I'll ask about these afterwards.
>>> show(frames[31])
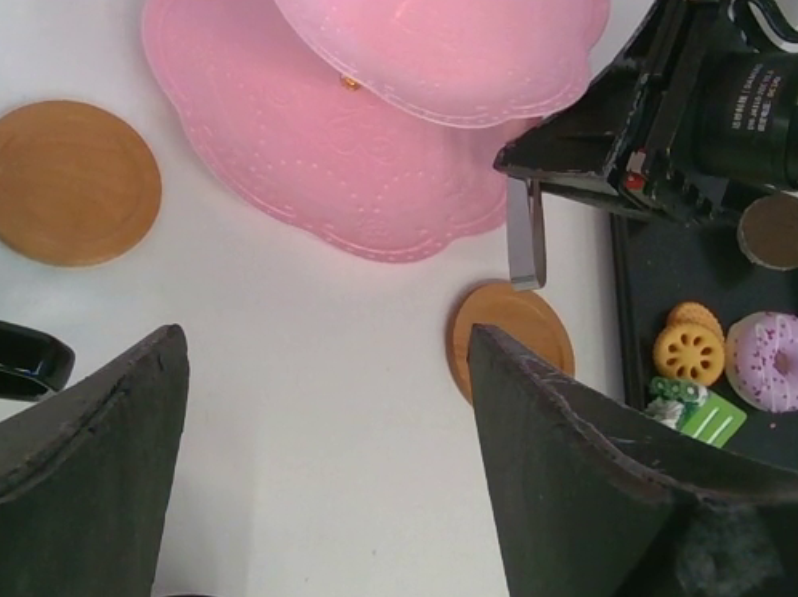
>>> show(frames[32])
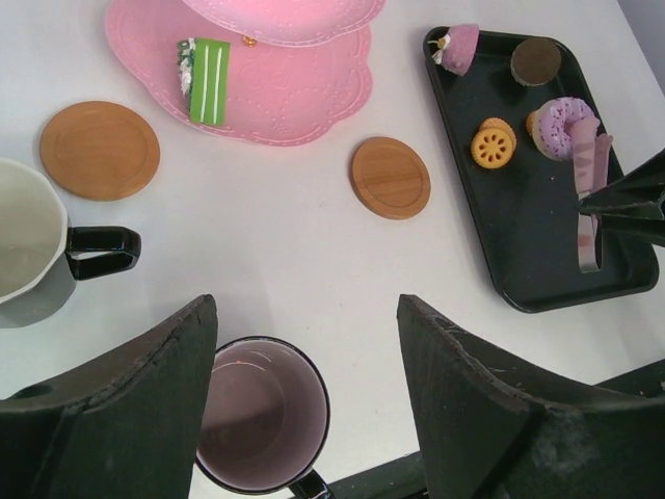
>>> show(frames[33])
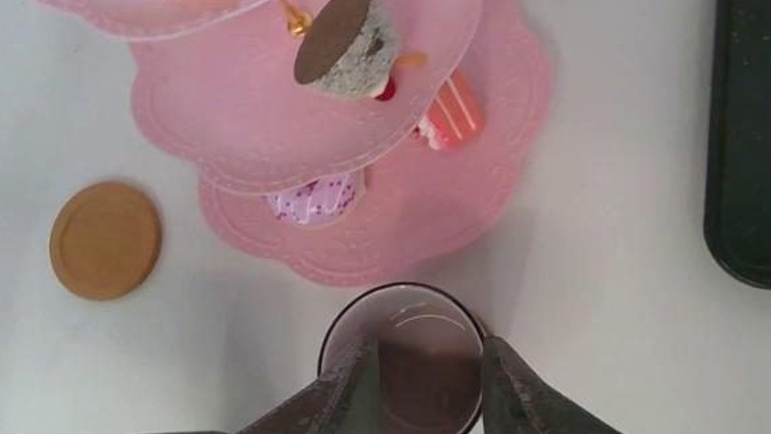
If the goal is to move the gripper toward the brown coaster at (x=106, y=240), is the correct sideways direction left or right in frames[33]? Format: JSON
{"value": "left"}
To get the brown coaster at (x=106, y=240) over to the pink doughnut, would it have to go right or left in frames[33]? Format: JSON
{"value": "right"}
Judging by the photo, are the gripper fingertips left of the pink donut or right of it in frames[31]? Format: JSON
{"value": "left"}
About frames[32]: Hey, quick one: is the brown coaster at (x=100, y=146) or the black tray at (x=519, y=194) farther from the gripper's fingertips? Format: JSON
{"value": "black tray"}
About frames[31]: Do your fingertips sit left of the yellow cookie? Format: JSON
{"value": true}
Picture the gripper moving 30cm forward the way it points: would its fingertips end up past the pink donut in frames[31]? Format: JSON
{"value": true}
